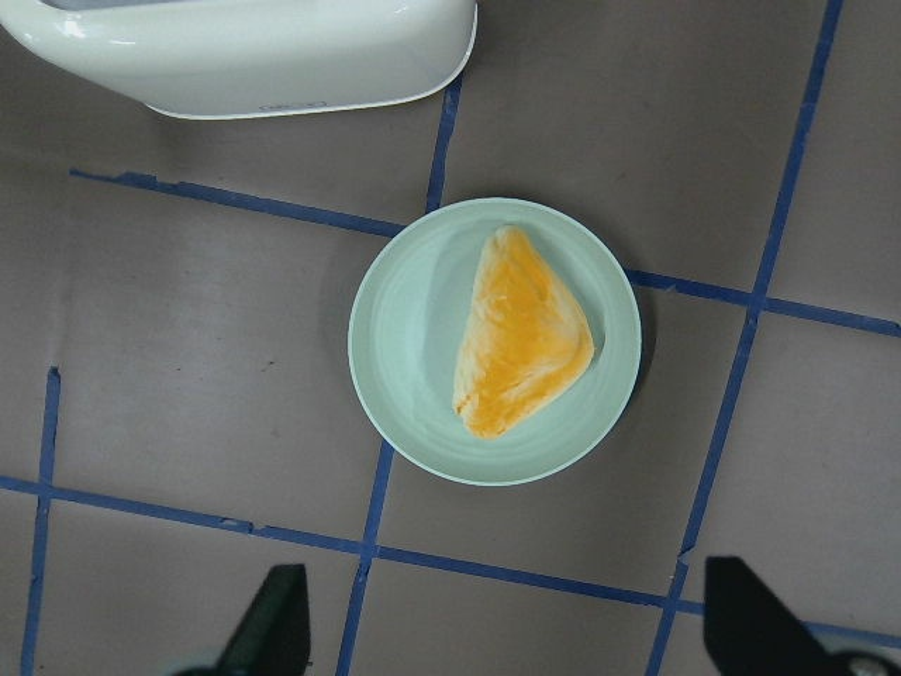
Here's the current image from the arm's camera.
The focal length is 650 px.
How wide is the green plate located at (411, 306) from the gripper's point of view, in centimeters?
Roughly 20 centimeters.
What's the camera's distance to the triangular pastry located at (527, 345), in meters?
Roughly 0.42 meters.
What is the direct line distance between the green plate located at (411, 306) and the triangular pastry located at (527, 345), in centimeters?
Roughly 9 centimeters.
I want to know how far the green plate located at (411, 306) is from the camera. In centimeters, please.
Roughly 46 centimeters.
